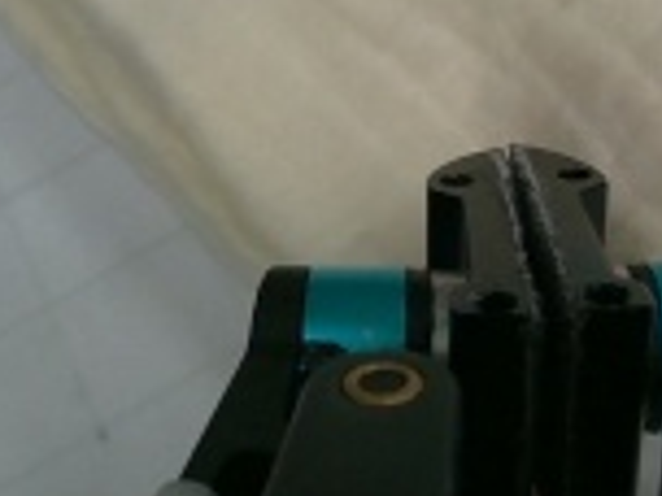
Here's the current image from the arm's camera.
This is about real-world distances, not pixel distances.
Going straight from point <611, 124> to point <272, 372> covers 0.054 m.
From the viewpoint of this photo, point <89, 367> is 0.131 m away.
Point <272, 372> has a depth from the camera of 0.081 m.
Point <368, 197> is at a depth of 0.115 m.
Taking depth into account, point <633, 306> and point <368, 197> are 0.045 m apart.
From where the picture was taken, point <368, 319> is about 0.083 m away.
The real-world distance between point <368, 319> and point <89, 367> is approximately 0.061 m.
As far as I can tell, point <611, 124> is 0.110 m from the camera.
